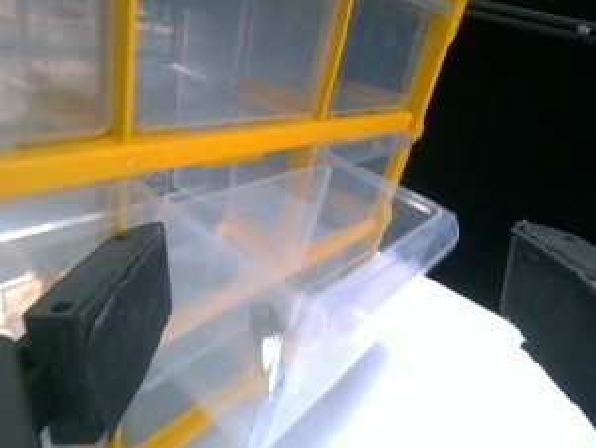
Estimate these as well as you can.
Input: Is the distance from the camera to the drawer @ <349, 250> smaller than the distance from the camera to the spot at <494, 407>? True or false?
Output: True
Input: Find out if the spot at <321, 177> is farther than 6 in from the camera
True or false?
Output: True
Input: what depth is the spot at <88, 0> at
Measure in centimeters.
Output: 12.7
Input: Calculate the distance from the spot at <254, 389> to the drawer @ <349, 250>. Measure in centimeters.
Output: 8.0
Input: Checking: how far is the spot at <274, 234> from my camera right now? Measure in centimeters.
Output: 19.0
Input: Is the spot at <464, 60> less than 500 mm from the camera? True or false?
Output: False
